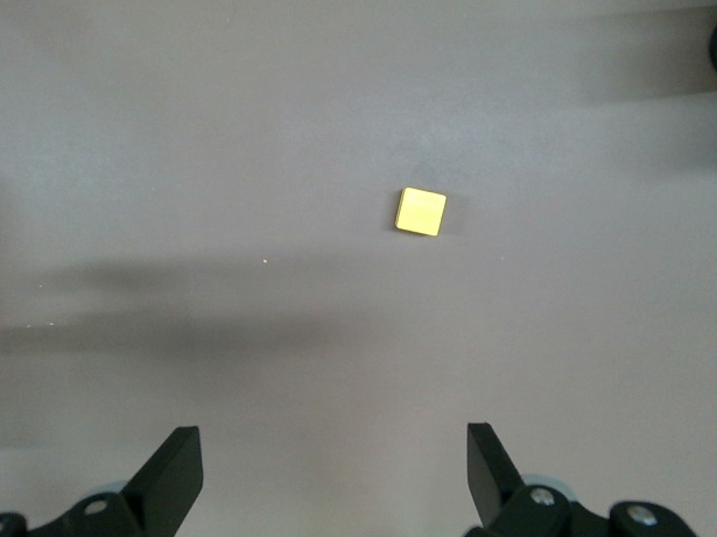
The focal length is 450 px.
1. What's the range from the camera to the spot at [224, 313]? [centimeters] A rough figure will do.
Roughly 62 cm
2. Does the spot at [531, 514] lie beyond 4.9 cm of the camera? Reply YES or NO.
YES
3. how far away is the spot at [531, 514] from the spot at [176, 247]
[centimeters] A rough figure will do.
Roughly 58 cm
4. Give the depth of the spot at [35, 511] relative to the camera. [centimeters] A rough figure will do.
Roughly 68 cm
